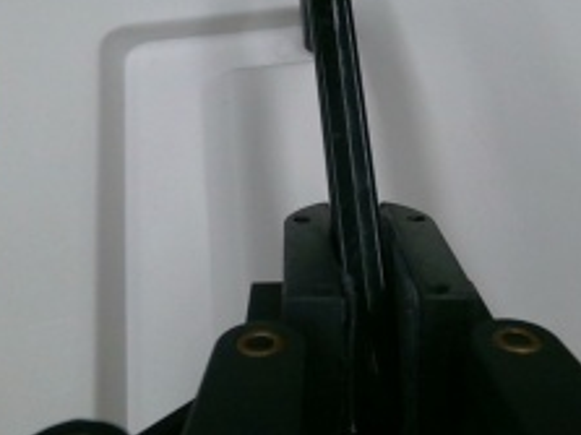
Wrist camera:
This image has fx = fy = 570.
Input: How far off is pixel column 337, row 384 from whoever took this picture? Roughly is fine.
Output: Depth: 8 cm.
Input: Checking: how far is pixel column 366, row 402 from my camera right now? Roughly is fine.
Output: Around 8 cm.
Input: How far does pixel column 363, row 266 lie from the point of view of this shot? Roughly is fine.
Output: Estimated at 9 cm.
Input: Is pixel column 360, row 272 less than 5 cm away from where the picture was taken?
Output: No.
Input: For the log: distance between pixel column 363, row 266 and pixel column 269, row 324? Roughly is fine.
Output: 2 cm
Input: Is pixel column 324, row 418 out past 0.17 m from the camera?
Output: No.
